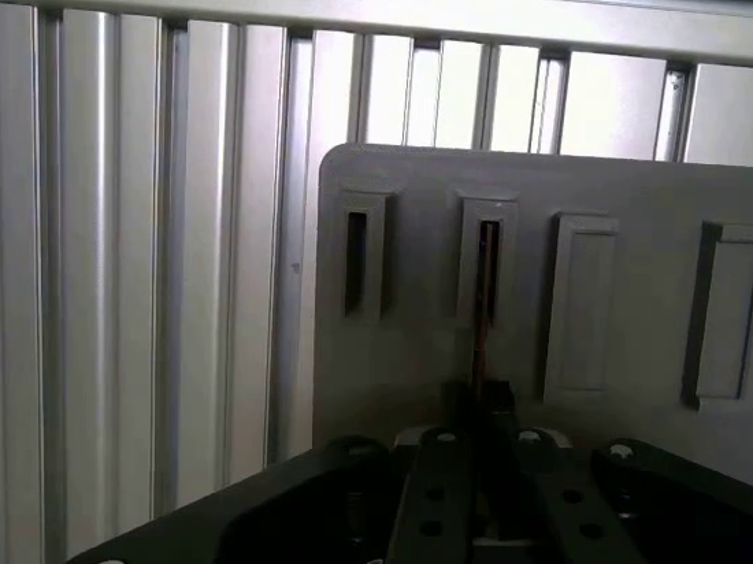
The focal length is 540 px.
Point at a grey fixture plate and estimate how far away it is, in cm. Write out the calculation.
Position in the image: (661, 286)
Edge pixels: (589, 442), (607, 158)
Size in pixels = √((607 − 589)² + (442 − 158)²) = 285 px
Physical size ≈ 9.0 cm
Distance from the camera = focal length × physical size ÷ size in pixels = 540 × 9.0 ÷ 285 = 17.1 cm
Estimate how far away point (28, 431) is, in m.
0.188
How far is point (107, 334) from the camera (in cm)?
18.3
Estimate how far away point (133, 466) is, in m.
0.189
